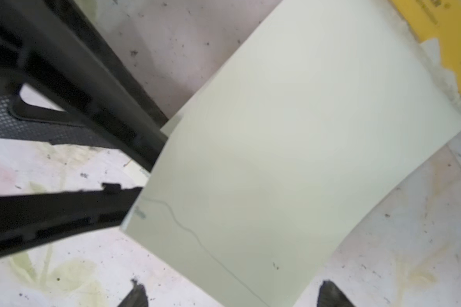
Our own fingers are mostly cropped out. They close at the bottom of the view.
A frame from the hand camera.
Input: Along the gripper's pointing direction, would the cream sheet @ 323,113 lie beyond a 0.9 in advance? (Y/N)
Output: Y
Input: Is it a move to the right to line the TCP up with the cream sheet @ 323,113? (Y/N)
Output: Y
Input: In the picture from the camera on the wrist, what's the up/down difference between the cream sheet @ 323,113 and the gripper's direction line, in inches? A rough figure will do. Reply in plain English.
Output: That's 2 in up, gripper frame.
